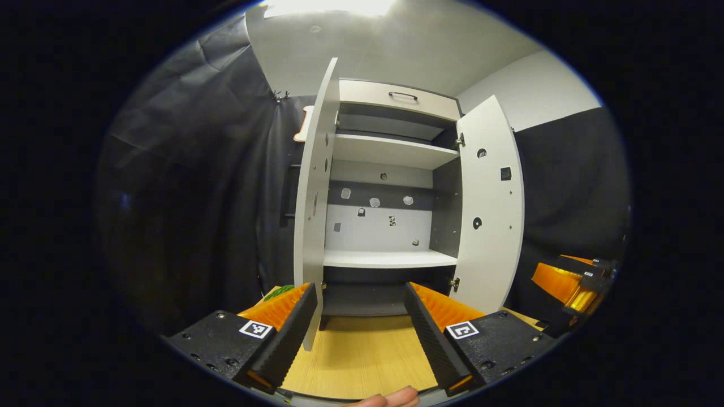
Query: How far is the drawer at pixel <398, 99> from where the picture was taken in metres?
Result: about 0.547 m
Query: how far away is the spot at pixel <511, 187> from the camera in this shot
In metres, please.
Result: about 0.329 m
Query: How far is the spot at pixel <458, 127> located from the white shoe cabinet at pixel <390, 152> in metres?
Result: about 0.296 m
